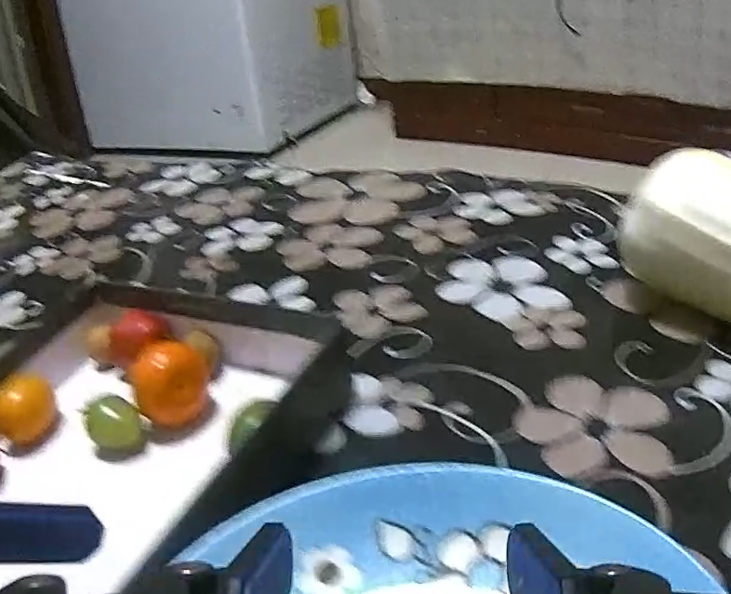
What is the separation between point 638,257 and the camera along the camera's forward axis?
1.162 feet

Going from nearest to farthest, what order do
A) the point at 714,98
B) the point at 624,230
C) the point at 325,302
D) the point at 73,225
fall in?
1. the point at 624,230
2. the point at 325,302
3. the point at 73,225
4. the point at 714,98

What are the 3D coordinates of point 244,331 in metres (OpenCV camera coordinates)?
(-0.061, 0.017, 0.347)

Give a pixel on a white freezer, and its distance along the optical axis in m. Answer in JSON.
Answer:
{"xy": [201, 14], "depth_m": 1.803}

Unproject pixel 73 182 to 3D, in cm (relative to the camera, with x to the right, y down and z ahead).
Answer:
(-31.0, -12.7, 68.5)

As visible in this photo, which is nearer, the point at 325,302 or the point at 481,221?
the point at 325,302

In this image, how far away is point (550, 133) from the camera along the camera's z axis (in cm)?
174.3

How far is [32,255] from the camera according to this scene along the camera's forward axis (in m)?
0.545

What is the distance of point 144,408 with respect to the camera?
1.016 feet

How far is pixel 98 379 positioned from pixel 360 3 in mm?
2100

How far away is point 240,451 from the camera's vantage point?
249 millimetres

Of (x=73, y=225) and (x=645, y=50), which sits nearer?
(x=73, y=225)

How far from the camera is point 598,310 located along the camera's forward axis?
14.64 inches

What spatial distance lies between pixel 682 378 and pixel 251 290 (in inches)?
10.33

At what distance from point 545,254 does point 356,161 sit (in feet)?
4.925

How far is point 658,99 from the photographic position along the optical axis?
154.1cm

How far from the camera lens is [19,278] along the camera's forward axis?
0.509 metres

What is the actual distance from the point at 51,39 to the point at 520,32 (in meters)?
1.538
